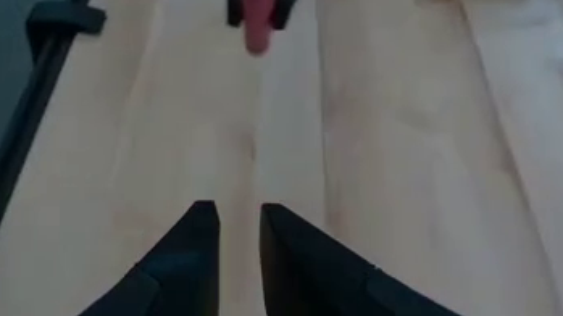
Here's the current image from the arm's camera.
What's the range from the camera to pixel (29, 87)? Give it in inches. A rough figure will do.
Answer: 14 inches
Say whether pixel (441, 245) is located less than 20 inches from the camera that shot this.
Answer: Yes
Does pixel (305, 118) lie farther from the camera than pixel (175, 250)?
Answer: Yes
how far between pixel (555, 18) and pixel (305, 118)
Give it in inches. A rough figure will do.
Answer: 11 inches
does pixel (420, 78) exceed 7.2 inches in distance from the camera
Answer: Yes
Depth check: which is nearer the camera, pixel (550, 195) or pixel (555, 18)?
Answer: Pixel (550, 195)
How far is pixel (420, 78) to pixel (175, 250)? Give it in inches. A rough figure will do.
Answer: 15 inches
